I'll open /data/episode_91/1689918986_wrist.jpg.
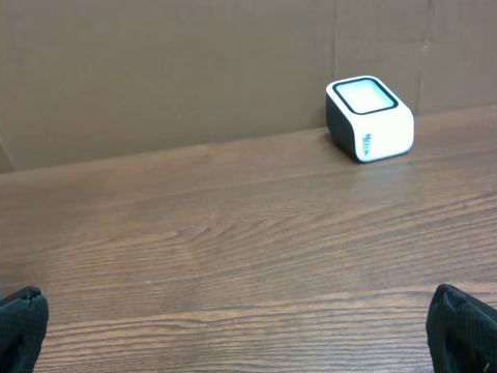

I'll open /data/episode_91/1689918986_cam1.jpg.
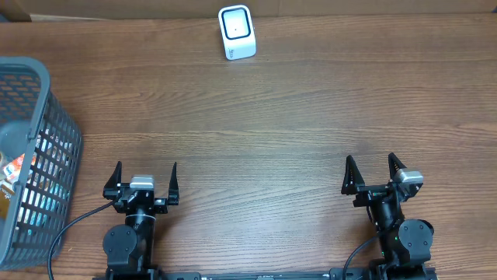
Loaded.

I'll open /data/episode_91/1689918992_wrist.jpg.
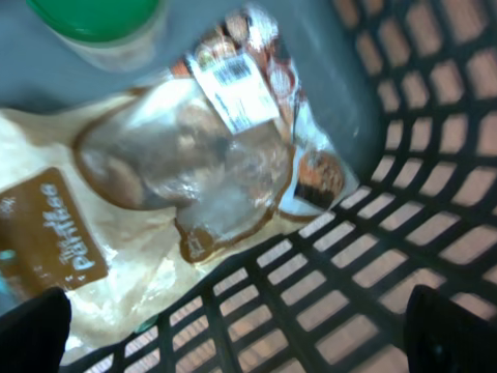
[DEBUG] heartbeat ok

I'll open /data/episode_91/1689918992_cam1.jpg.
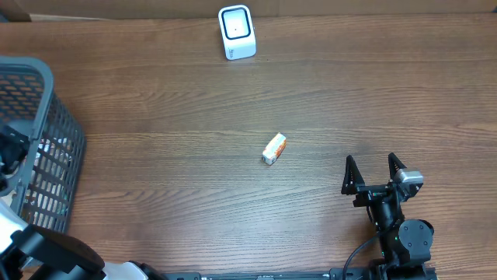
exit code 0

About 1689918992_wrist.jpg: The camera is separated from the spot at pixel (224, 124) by 23.8 centimetres.
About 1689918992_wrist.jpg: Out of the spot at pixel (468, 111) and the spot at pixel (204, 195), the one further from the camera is the spot at pixel (204, 195).
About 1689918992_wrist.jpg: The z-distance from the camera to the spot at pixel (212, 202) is 24.4 centimetres.
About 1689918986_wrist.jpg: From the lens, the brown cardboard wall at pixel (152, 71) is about 56.2 centimetres away.
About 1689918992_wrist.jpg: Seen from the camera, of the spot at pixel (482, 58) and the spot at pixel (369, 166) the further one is the spot at pixel (369, 166).
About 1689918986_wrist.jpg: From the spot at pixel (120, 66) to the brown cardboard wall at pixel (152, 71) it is 5.5 centimetres.
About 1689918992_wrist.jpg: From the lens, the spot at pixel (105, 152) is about 22.2 centimetres away.
